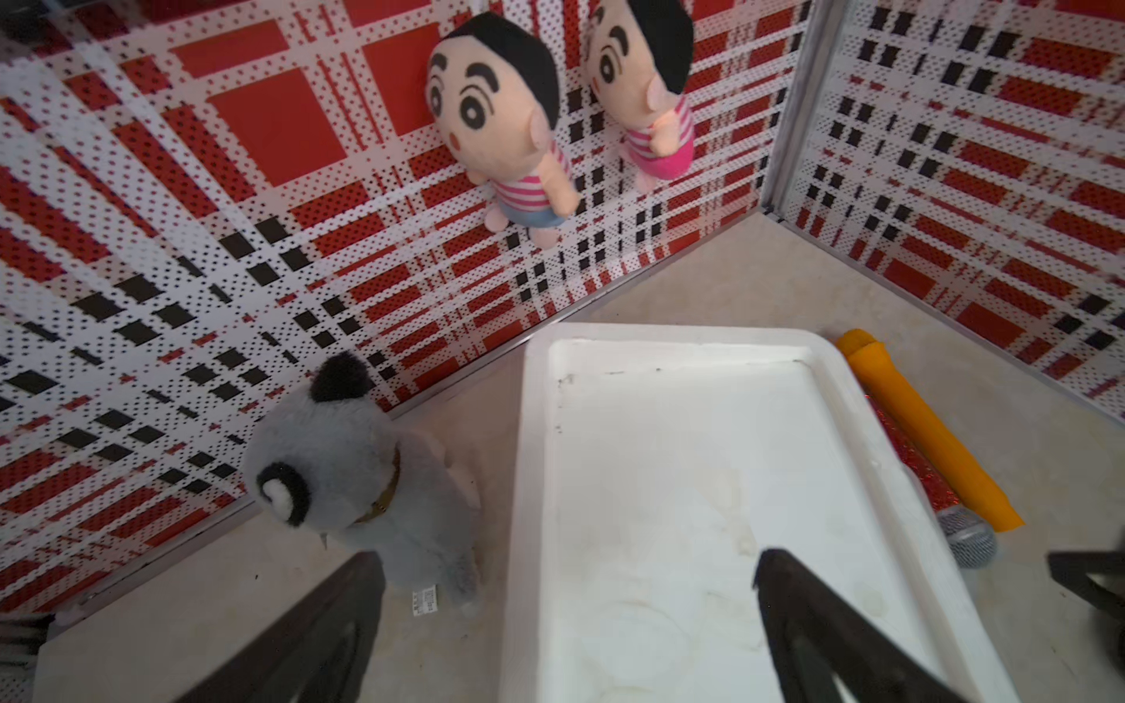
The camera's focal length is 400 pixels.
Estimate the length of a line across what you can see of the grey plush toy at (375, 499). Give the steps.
Actual span ≈ 24.5 cm
Edges: (281, 401), (473, 603)
Apparent span = √((473 − 281)² + (603 − 401)²) = 279 px
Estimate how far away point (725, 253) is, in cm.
67.6
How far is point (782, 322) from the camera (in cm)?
58.0
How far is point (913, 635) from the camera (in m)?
0.174
